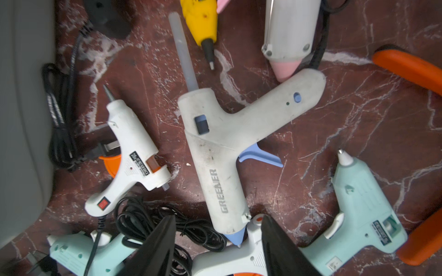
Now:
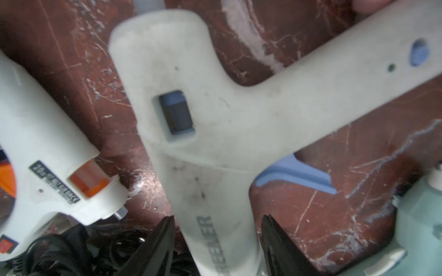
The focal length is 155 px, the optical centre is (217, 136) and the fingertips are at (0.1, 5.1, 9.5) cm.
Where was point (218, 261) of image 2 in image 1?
[220, 197]
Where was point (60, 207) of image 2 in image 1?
[138, 177]
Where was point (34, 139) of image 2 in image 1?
[135, 140]
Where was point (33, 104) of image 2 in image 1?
[136, 125]
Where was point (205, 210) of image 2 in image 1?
[213, 166]
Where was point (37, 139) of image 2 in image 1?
[136, 140]
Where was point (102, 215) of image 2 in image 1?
[158, 184]
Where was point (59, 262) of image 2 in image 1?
[137, 207]
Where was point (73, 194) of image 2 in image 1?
[146, 170]
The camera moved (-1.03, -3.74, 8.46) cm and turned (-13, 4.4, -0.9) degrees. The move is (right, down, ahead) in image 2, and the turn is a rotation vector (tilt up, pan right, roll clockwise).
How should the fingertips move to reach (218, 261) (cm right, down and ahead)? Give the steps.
Same point in image 1: (220, 197)
Lens distortion: small
Corrected for the turn = (220, 197) rotated by (13, -4.4, 0.9) degrees = (208, 159)
Disparity in y = 159 - 261 = -102 px
Pixels from centre = 159 - 136 = 23 px
Depth = (focal length · move down - pixels from centre · move ahead) / disparity = (155 · (-3.74) - 23 · 8.46) / (-102) = (-579.7 - 194.58) / (-102) = -774.28 / (-102) = 7.6 cm
Right of the camera ≈ 0.1 cm
Down from the camera ≈ 5.7 cm
From the fingertips = (right, down, depth) - fingertips = (0.1, 5.7, 7.6) - (0.1, 5.1, 9.5) = (0.0, 0.6, -1.9) cm
Would the fingertips close on that exact spot? yes
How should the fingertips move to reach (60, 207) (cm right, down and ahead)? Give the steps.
Same point in image 1: (138, 177)
Lens distortion: small
Corrected for the turn = (138, 177) rotated by (13, -4.4, 0.9) degrees = (125, 141)
Disparity in y = 141 - 207 = -66 px
Pixels from centre = 141 - 136 = 5 px
Depth = (focal length · move down - pixels from centre · move ahead) / disparity = (155 · (-3.74) - 5 · 8.46) / (-66) = (-579.7 - 42.3) / (-66) = -622 / (-66) = 9.4 cm
Right of the camera ≈ -9.5 cm
Down from the camera ≈ 4.0 cm
From the fingertips = (right, down, depth) - fingertips = (-9.5, 4.0, 9.4) - (0.1, 5.1, 9.5) = (-9.6, -1.1, -0.1) cm
Would the fingertips close on that exact spot? no
